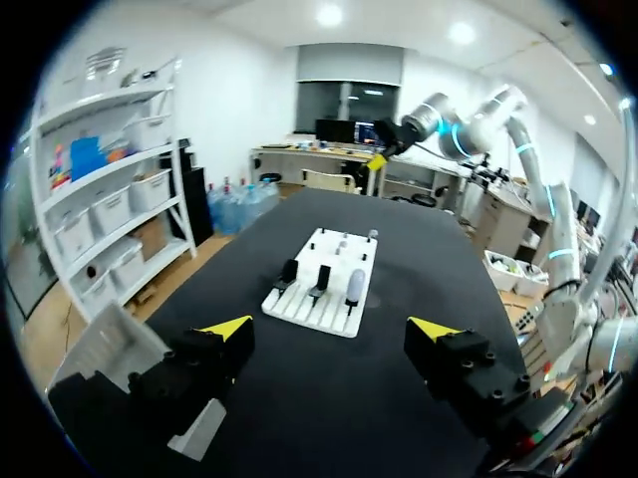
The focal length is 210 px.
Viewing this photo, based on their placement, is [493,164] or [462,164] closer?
[462,164]

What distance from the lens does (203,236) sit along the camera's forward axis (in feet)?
5.908

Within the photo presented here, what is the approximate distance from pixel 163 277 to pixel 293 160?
2.500 meters

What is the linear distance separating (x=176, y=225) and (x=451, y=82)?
3795 millimetres

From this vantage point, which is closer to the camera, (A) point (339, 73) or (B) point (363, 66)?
(B) point (363, 66)

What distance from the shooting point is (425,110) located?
43.0cm

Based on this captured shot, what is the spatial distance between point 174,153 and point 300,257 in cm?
142.8

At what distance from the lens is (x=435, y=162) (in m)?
2.495

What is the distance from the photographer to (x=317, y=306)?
1.093ft

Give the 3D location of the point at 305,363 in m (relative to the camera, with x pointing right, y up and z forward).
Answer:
(-0.031, -0.162, 0.247)

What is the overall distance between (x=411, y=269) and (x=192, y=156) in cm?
196.6

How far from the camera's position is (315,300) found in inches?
12.79

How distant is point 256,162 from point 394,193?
1895 millimetres

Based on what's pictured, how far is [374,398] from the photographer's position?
203 mm

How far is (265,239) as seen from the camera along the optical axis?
20.23 inches

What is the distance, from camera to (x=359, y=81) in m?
2.376

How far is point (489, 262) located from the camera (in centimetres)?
136.1

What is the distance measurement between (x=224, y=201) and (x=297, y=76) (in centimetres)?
244.8

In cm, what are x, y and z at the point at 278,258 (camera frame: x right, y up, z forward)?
(-10.9, -3.3, 44.9)

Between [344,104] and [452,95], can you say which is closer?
[452,95]

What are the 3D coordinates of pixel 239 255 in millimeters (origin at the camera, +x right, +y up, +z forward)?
(-203, -28, 448)

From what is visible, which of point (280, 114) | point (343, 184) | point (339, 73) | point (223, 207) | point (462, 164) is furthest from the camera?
point (280, 114)

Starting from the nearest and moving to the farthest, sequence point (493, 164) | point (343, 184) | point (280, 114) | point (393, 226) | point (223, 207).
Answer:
1. point (393, 226)
2. point (343, 184)
3. point (223, 207)
4. point (493, 164)
5. point (280, 114)
